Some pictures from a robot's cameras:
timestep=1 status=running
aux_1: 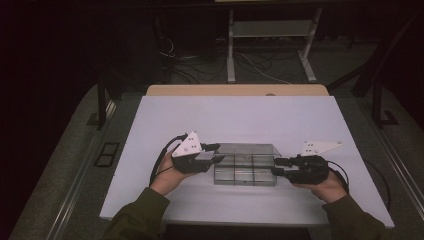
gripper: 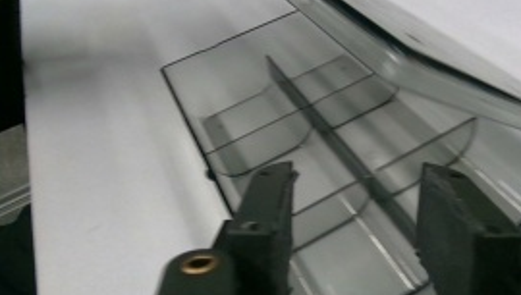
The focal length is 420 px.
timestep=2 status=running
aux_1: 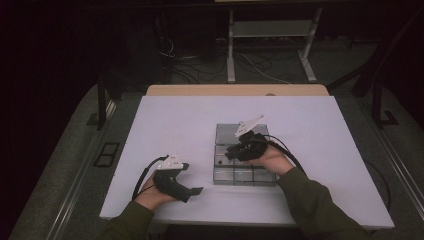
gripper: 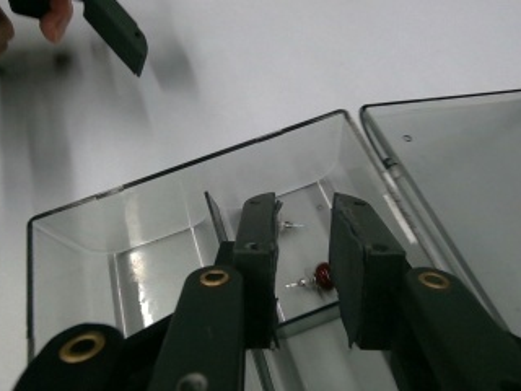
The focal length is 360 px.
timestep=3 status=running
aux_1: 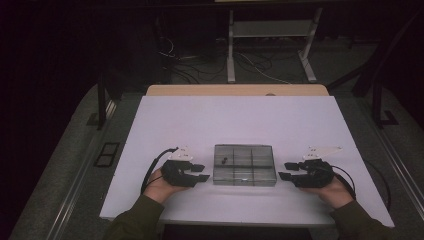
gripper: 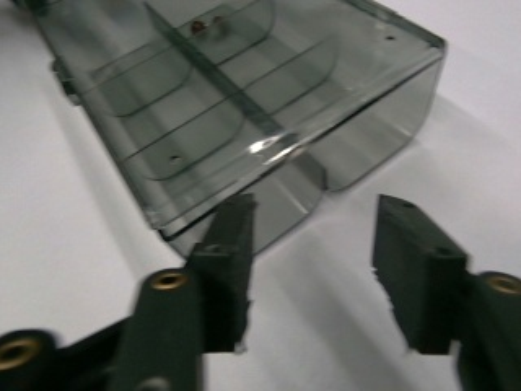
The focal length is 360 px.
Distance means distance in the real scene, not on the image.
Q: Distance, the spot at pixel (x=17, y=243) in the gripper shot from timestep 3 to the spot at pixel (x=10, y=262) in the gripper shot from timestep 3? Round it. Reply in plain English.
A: Measured in 3D, the distance from the spot at pixel (x=17, y=243) in the gripper shot from timestep 3 to the spot at pixel (x=10, y=262) in the gripper shot from timestep 3 is 1cm.
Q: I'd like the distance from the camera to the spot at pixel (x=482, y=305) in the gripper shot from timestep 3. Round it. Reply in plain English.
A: The z-distance from the camera to the spot at pixel (x=482, y=305) in the gripper shot from timestep 3 is 6cm.
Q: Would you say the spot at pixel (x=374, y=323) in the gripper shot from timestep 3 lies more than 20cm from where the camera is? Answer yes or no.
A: No
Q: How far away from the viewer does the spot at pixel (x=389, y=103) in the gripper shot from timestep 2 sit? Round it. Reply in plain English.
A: The spot at pixel (x=389, y=103) in the gripper shot from timestep 2 appears at a camera distance of 18cm.
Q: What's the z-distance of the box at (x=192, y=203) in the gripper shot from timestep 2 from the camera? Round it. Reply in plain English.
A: The picture puts the box at (x=192, y=203) in the gripper shot from timestep 2 at a depth of 15cm.
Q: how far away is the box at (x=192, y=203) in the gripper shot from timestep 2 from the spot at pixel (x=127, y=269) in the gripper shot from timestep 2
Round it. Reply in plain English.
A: Going straight from the spot at pixel (x=127, y=269) in the gripper shot from timestep 2 to the box at (x=192, y=203) in the gripper shot from timestep 2 covers 5cm.
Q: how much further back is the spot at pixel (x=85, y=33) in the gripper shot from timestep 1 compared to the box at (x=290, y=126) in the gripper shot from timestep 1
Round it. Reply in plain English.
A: Compared with the box at (x=290, y=126) in the gripper shot from timestep 1, the spot at pixel (x=85, y=33) in the gripper shot from timestep 1 is farther from the lens by 19cm.
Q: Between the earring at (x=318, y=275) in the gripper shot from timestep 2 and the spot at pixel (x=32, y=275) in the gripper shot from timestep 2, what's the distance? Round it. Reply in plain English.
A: The segment joining the earring at (x=318, y=275) in the gripper shot from timestep 2 and the spot at pixel (x=32, y=275) in the gripper shot from timestep 2 has a length of 10cm.
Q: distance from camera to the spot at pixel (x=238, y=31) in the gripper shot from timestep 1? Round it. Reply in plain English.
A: From where the picture was taken, the spot at pixel (x=238, y=31) in the gripper shot from timestep 1 is about 35cm away.
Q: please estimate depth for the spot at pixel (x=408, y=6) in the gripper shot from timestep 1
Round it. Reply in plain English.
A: The depth of the spot at pixel (x=408, y=6) in the gripper shot from timestep 1 is 31cm.
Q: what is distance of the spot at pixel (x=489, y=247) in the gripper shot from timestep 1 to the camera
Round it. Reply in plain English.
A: The camera is separated from the spot at pixel (x=489, y=247) in the gripper shot from timestep 1 by 6cm.
